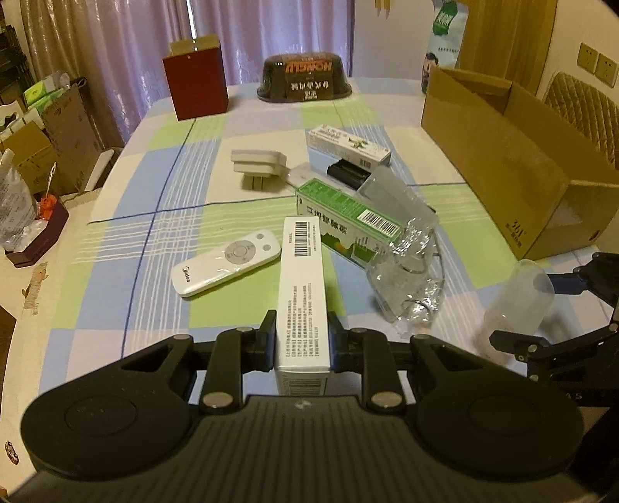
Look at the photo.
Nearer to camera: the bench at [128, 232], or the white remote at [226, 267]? the white remote
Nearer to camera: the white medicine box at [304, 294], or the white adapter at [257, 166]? the white medicine box
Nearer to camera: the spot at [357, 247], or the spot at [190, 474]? the spot at [190, 474]
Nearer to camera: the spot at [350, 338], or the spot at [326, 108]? the spot at [350, 338]
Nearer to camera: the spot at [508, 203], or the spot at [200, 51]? the spot at [508, 203]
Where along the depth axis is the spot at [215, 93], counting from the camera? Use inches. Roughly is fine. 19 inches
